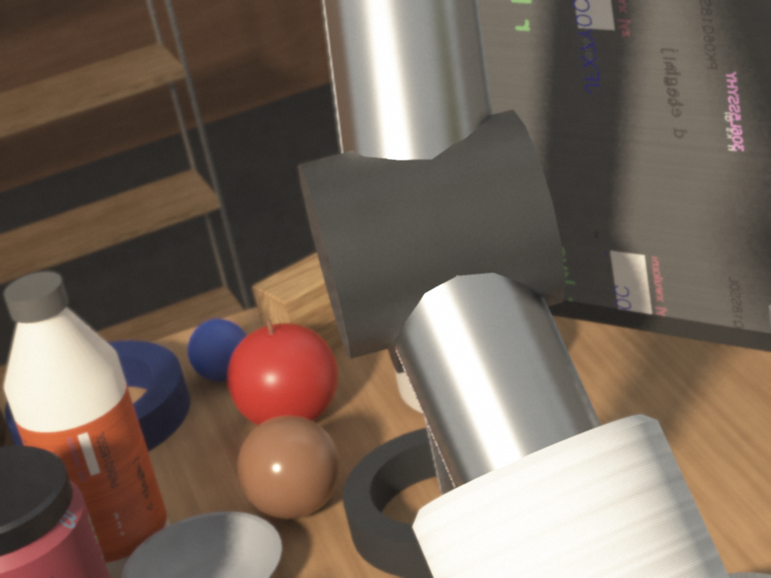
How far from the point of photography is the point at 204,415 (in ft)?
3.477

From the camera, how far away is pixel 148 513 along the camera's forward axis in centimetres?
92.2

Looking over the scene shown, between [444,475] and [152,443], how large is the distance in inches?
12.22

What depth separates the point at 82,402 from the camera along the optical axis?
874mm

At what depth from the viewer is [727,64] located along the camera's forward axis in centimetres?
74.5

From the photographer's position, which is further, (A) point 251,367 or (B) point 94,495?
(A) point 251,367

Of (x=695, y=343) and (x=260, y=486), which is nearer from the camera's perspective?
(x=260, y=486)

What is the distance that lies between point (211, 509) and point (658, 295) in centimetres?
29.7

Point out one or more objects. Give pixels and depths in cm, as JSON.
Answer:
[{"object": "bottle", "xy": [82, 415], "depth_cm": 87.7}]

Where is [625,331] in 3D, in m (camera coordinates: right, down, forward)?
(0.148, 0.026, 1.052)

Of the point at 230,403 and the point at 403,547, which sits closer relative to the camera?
the point at 403,547

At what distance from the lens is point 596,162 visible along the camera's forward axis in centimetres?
81.3

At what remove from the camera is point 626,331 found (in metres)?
1.052

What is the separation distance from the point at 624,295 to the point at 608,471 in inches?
16.59

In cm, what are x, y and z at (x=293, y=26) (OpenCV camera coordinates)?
(-21.0, -59.8, 389.6)

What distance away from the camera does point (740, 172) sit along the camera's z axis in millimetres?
770

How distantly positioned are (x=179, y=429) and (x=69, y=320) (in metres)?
0.191

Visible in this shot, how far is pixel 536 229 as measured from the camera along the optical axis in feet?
1.487
